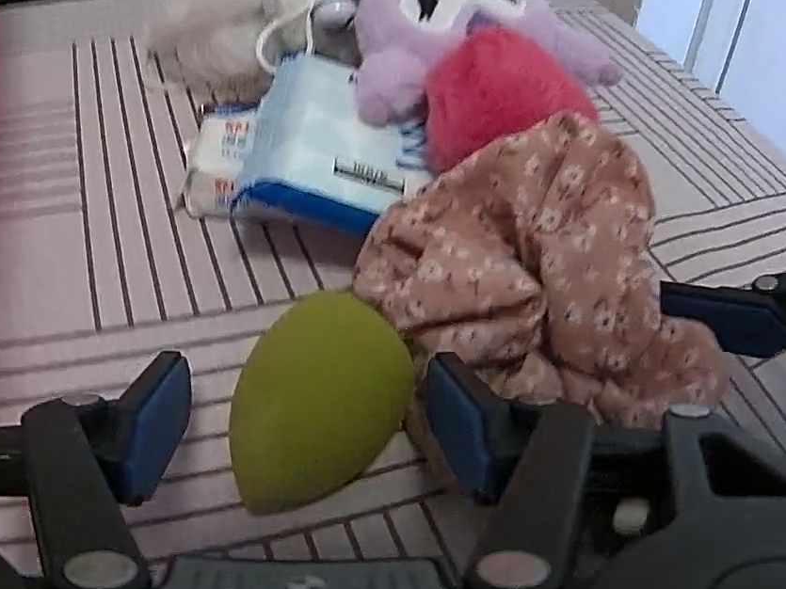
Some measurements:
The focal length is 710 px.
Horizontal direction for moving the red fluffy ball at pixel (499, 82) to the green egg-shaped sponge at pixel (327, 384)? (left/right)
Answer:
Left.
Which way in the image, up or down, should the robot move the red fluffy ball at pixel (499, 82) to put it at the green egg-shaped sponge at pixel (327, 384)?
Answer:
Down.
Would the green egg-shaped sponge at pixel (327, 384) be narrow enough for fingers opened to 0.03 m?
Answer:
No.
